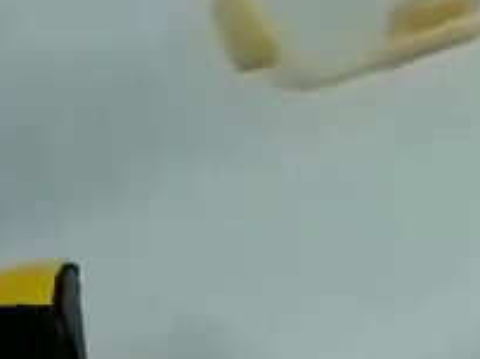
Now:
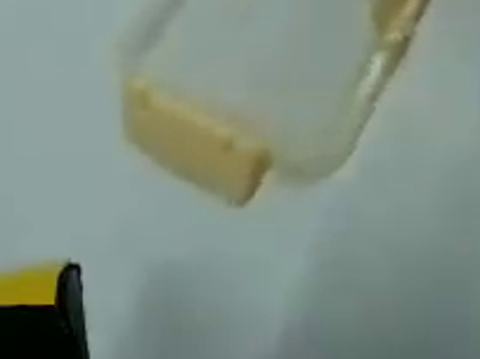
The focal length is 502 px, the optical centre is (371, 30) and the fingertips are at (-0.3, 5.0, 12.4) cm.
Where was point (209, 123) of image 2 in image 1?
[261, 18]
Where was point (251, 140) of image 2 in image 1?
[276, 42]
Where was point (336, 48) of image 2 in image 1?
[363, 33]
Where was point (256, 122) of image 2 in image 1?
[287, 37]
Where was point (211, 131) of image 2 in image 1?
[259, 21]
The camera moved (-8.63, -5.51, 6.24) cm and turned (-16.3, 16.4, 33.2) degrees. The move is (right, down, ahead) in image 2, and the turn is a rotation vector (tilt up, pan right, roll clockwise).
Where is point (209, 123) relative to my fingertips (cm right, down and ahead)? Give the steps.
In image 1: (261, 18)
Lens distortion: small
Corrected for the turn = (261, 18) rotated by (16.3, -16.4, -33.2) degrees = (67, -14)
Shift in x = 67 - 209 = -142 px
Pixels from centre = 67 - 371 = -304 px
Depth = (focal length * move right - pixels from centre * move ahead) / shift = (502 * (-8.63) - (-304) * 6.24) / (-142) = (-4332.26 - (-1896.96)) / (-142) = -2435.3 / (-142) = 17.2 cm
Right of the camera ~ -5.8 cm
Down from the camera ~ 3.4 cm
Offset = (right, down, depth) - fingertips = (-5.8, 3.4, 17.2) - (-0.3, 5.0, 12.4) = (-5.5, -1.6, 4.8) cm
Between the fingers? no
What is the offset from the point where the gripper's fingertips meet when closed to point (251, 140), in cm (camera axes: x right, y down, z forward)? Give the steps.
In image 1: (276, 42)
Lens distortion: small
Corrected for the turn = (276, 42) rotated by (16.3, -16.4, -33.2) degrees = (101, -1)
Shift in x = 101 - 251 = -150 px
Pixels from centre = 101 - 371 = -270 px
Depth = (focal length * move right - pixels from centre * move ahead) / shift = (502 * (-8.63) - (-270) * 6.24) / (-150) = (-4332.26 - (-1684.8)) / (-150) = -2647.46 / (-150) = 17.6 cm
Right of the camera ~ -4.4 cm
Down from the camera ~ 4.0 cm
Offset = (right, down, depth) - fingertips = (-4.4, 4.0, 17.6) - (-0.3, 5.0, 12.4) = (-4.1, -1.0, 5.2) cm
Between the fingers? no
